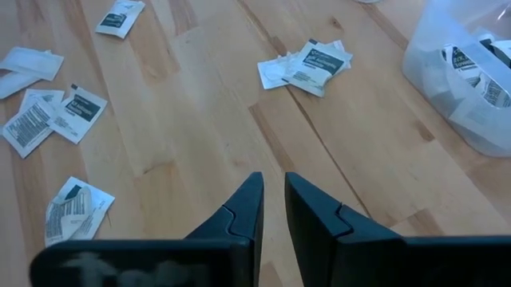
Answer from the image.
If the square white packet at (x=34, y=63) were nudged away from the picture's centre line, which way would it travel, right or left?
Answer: left
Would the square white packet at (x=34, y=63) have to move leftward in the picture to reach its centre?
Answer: no
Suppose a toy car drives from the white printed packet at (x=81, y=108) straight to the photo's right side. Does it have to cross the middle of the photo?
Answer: yes
